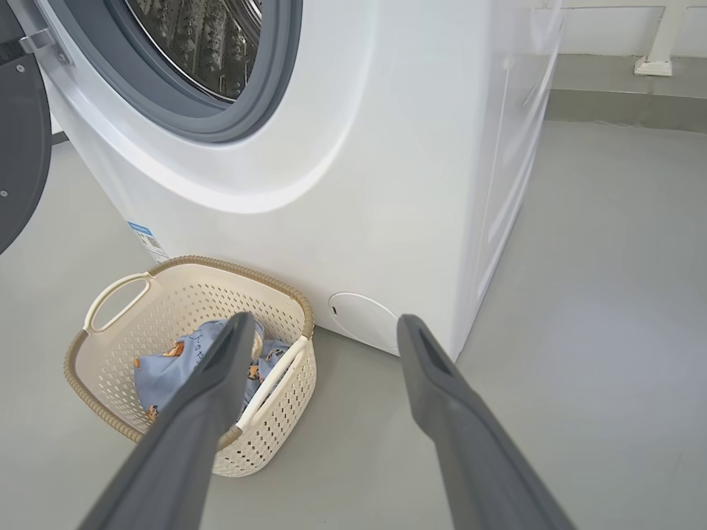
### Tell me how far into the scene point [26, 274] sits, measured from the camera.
around 72.2 centimeters

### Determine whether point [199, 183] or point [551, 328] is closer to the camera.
point [199, 183]

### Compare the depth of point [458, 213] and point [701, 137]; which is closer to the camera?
point [458, 213]

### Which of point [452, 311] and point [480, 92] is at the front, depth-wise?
point [480, 92]

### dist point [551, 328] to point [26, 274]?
around 100.0 centimeters

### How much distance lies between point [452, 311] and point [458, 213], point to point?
around 11.6 centimeters

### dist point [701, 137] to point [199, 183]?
around 95.9 centimeters

